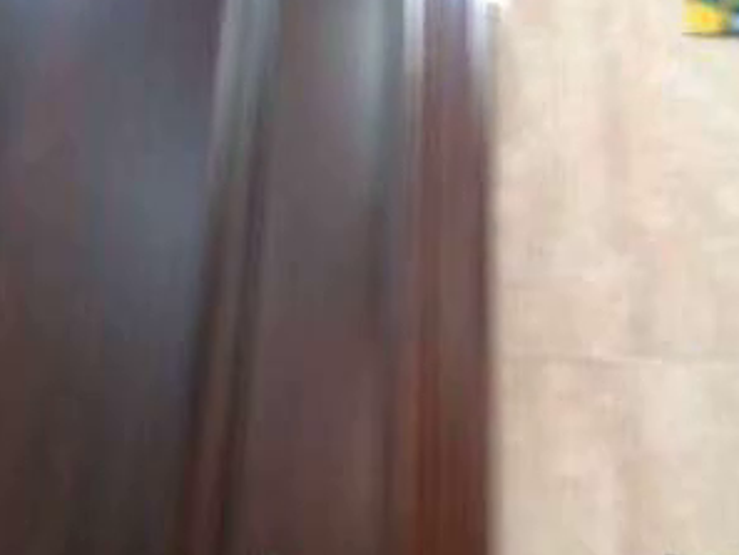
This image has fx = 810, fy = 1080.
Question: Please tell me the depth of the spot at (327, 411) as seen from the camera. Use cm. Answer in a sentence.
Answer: The z-distance from the camera to the spot at (327, 411) is 36.3 cm.

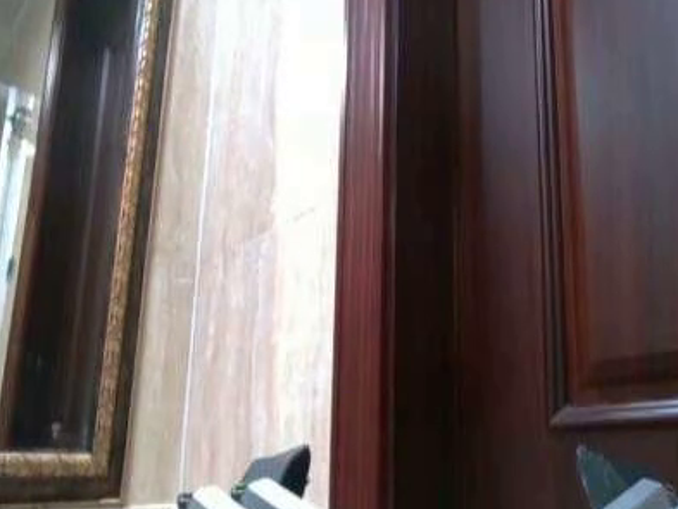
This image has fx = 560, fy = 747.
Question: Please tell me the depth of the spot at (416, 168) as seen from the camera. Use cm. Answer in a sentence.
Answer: The z-distance from the camera to the spot at (416, 168) is 63.8 cm.

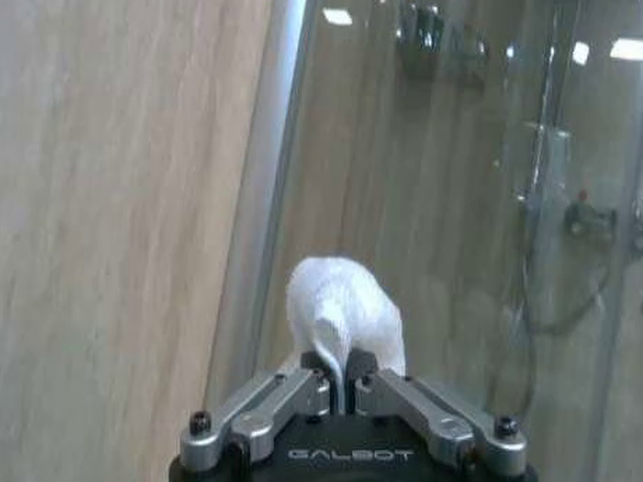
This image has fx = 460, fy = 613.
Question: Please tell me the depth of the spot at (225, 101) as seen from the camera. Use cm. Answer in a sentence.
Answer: The z-distance from the camera to the spot at (225, 101) is 45.7 cm.

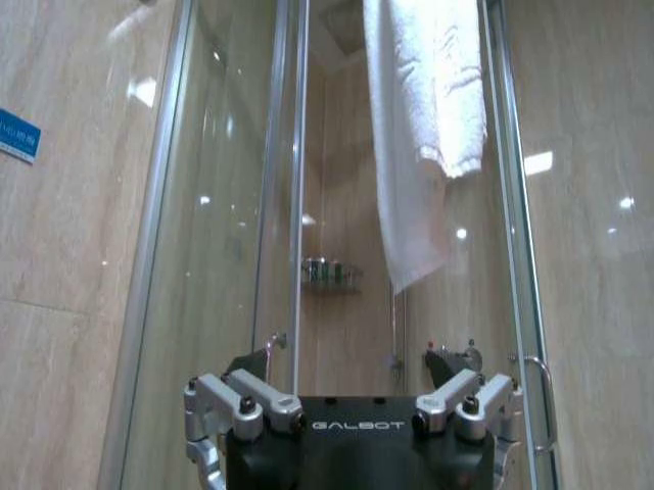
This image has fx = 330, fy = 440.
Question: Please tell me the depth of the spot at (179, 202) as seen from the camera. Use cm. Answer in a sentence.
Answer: The z-distance from the camera to the spot at (179, 202) is 87.4 cm.

